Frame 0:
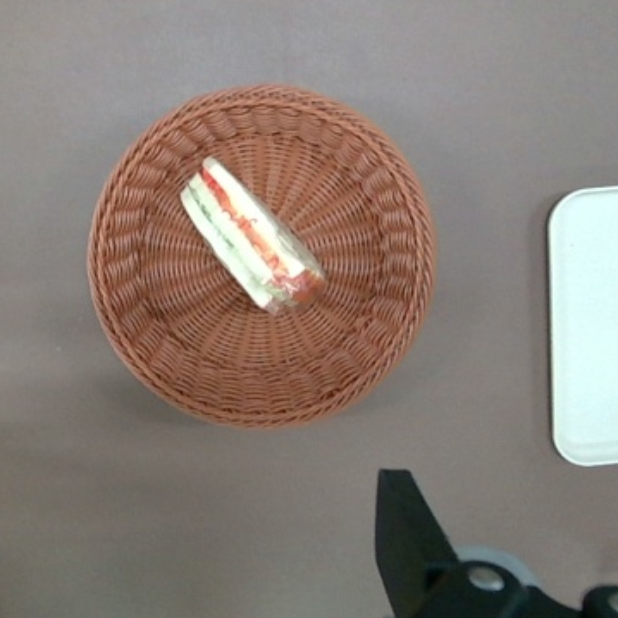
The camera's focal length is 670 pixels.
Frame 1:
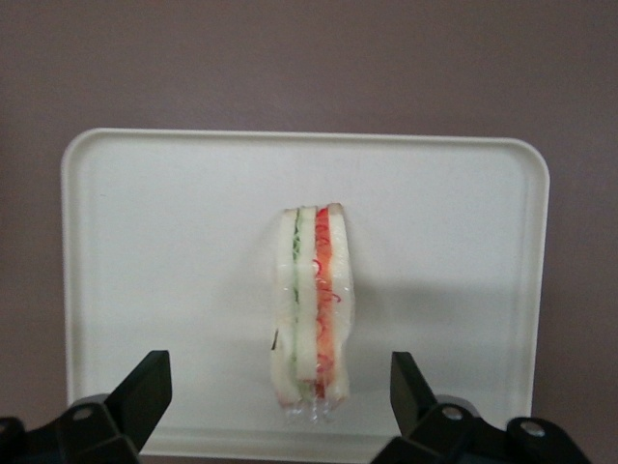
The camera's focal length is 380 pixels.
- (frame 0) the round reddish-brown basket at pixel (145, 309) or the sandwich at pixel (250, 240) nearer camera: the sandwich
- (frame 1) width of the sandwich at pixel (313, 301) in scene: 5.3 cm
